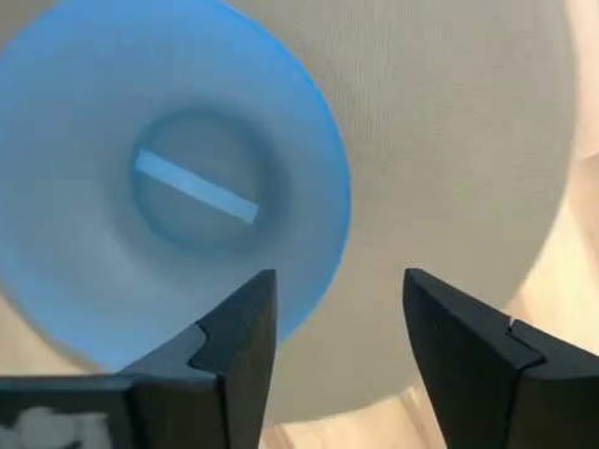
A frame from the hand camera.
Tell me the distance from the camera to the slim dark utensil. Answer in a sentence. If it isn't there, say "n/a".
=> n/a
